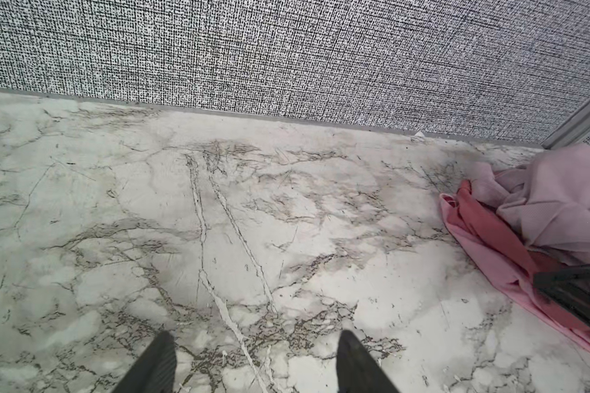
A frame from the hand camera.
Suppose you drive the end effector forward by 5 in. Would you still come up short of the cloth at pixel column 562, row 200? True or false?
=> True.
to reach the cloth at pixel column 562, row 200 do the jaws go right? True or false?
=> True.
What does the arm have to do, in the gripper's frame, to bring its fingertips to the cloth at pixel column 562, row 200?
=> 14.4 in right, 3.4 in down, 9.1 in forward.
